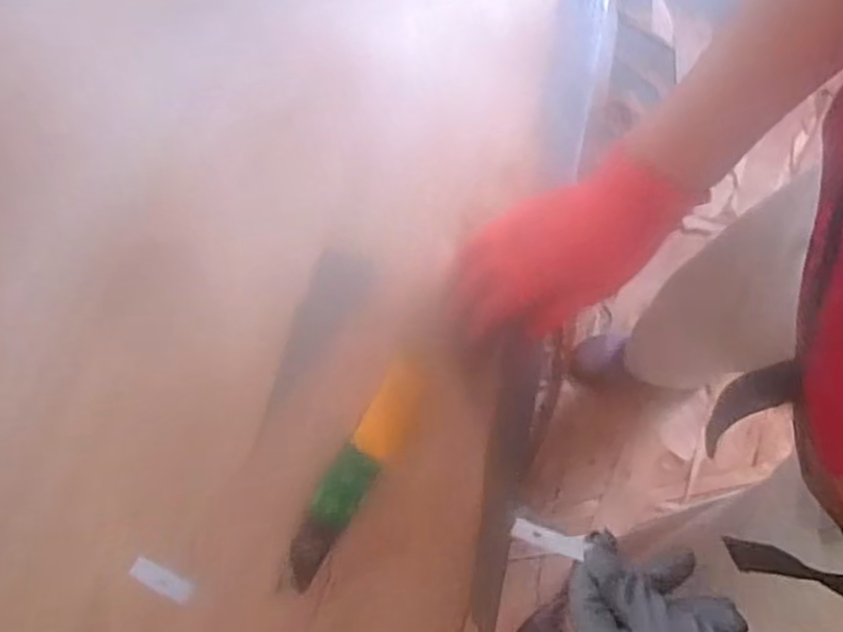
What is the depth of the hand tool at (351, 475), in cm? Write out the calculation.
Opposite edges: (421, 368), (284, 585)
Real span across the line of sight ≈ 16.5 cm
Span in the image = √((421 - 284)² + (585 - 368)²) = 257 px
Focal length ≈ 710 px
Distance = focal length × real span / span in the image = 710 × 16.5 / 257 = 45.6 cm
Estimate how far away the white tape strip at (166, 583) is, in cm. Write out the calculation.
Opposite edges: (132, 565), (192, 596)
Real span across the line of sight ≈ 4.2 cm
Span in the image = √((192 - 132)² + (596 - 565)²) = 68 px
Distance = focal length × real span / span in the image = 710 × 4.2 / 68 = 43.9 cm
